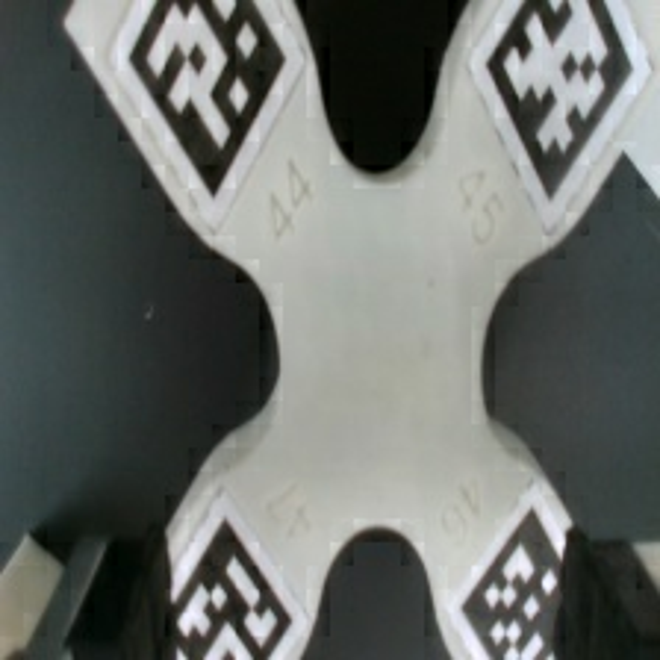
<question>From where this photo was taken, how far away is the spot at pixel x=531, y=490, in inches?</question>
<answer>3.9 in</answer>
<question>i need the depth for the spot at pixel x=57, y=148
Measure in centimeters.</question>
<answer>12.7 cm</answer>
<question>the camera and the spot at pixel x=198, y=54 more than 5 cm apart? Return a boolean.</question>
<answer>true</answer>
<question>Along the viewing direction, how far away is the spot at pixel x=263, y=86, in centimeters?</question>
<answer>8.9 cm</answer>
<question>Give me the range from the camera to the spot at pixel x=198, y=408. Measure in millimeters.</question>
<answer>138 mm</answer>
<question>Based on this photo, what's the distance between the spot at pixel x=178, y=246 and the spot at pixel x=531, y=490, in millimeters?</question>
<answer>97 mm</answer>
